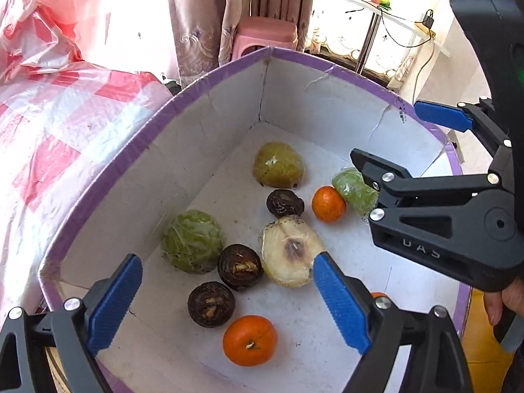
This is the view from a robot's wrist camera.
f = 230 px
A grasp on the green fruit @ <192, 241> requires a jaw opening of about 5.3 centimeters.
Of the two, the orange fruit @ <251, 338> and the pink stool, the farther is the pink stool.
